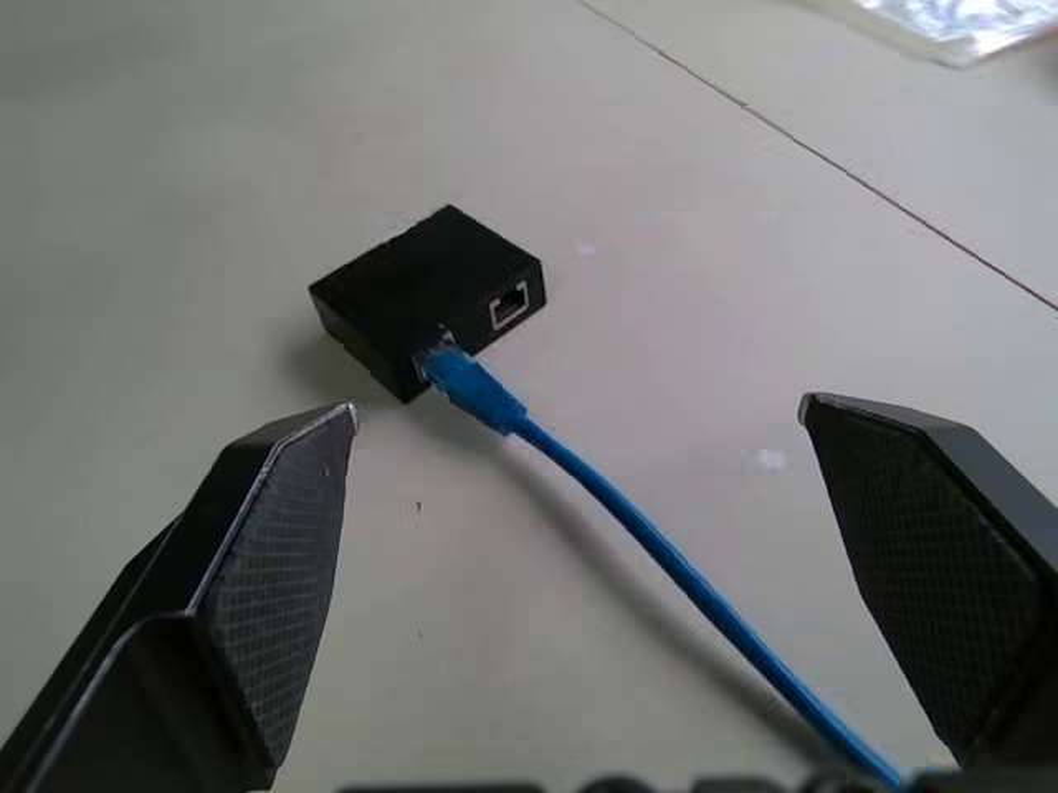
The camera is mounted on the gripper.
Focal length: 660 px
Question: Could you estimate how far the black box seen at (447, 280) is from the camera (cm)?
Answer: 18.5 centimeters.

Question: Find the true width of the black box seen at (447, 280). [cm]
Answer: 5.6 centimeters.

